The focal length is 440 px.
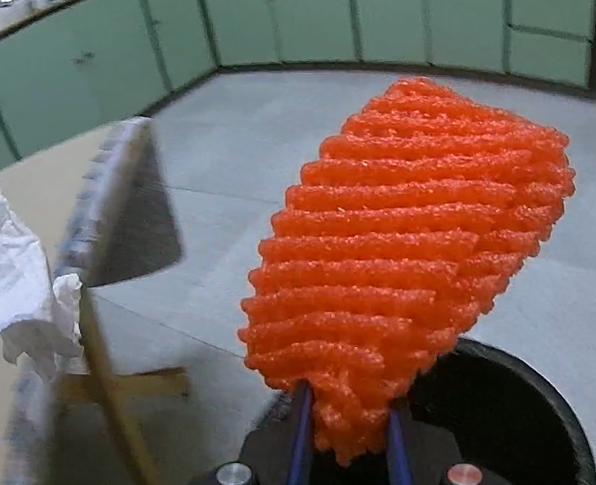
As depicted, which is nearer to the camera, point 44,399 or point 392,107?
point 392,107

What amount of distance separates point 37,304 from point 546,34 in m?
1.950

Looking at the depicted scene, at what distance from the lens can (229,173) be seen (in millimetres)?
1446

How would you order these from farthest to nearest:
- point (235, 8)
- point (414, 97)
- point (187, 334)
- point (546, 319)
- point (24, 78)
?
point (235, 8) > point (24, 78) > point (187, 334) > point (546, 319) > point (414, 97)

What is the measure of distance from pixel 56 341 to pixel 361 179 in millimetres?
117

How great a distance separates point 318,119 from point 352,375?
1.649 meters

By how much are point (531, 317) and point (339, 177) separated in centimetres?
79.6

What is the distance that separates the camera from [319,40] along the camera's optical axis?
2044mm

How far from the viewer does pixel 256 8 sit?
208.3 cm

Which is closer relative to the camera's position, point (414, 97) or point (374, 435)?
point (374, 435)

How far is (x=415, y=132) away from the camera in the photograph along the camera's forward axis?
4.75 inches

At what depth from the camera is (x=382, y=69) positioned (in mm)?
1981

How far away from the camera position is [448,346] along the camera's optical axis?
0.321 feet

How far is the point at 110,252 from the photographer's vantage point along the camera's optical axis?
68.5 centimetres

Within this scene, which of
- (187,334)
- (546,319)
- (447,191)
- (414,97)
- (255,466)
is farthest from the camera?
(187,334)

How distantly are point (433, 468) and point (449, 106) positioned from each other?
9.9 centimetres

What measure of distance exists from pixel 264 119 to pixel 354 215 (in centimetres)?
173.6

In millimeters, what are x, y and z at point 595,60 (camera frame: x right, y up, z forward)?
(1202, 810, 1386)

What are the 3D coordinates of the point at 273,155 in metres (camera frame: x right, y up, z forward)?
(-0.088, 0.303, 1.489)

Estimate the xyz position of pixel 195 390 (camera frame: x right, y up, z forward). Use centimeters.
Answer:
(-20.5, -28.1, 79.2)

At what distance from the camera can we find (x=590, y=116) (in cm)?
140.8

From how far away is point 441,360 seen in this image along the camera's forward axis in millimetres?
415

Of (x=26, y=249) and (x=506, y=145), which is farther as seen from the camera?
(x=26, y=249)
